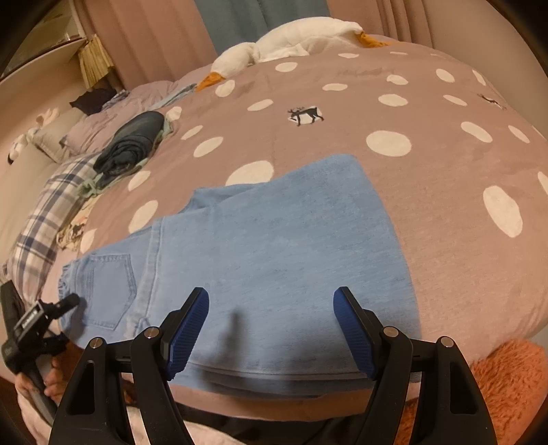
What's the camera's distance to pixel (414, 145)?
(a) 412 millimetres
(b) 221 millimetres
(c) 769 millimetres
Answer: b
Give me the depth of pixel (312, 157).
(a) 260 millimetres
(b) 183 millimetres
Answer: a
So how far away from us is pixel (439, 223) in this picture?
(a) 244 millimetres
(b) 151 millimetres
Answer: b
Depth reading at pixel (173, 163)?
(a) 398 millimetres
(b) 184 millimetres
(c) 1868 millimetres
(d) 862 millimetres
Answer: a
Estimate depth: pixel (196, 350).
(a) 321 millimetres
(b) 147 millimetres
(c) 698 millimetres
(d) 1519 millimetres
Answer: b
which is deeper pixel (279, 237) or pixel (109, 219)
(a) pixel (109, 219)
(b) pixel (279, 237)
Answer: a
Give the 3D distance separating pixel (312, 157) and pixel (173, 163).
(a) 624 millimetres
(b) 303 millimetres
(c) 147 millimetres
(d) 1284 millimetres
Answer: b
